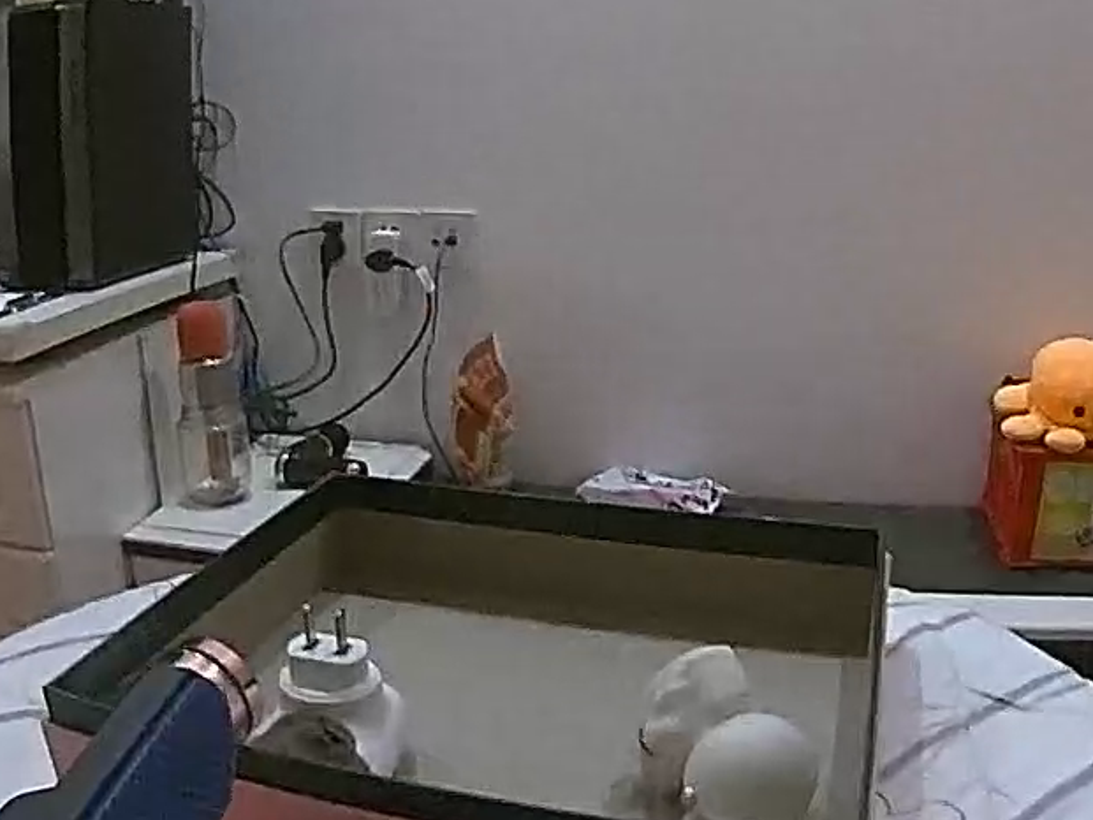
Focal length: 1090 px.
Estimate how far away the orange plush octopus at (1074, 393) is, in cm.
133.9
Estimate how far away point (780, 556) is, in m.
0.50
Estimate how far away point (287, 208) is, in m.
1.50
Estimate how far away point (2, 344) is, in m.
1.00
